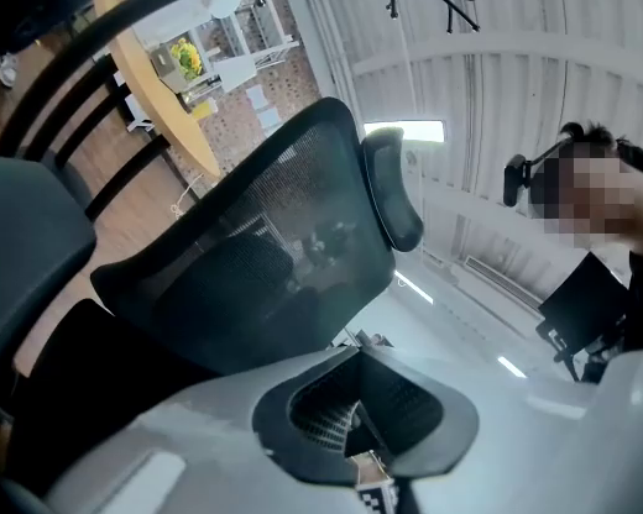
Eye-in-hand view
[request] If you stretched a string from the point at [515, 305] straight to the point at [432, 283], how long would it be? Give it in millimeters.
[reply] Around 1395 mm, point to point.
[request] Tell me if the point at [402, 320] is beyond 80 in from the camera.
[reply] yes
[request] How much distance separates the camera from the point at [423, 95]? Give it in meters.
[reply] It's about 1.264 m away.
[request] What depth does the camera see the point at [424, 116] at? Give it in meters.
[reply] 1.411 m or so.
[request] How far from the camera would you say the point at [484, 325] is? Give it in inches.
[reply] Around 81.7 in.
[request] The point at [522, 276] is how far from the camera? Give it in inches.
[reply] Around 52.1 in.
